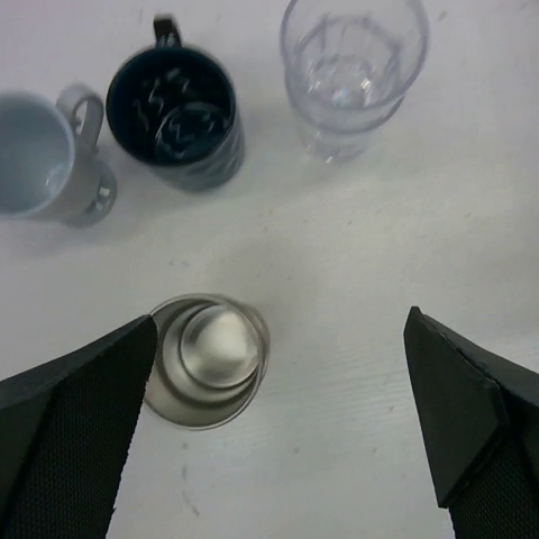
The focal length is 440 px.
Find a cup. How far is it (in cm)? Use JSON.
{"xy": [21, 162], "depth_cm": 30.3}
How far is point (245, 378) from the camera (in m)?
0.346
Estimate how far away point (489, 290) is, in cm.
37.0
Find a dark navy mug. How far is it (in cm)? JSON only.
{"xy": [171, 106], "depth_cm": 35.2}
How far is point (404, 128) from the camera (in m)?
0.379
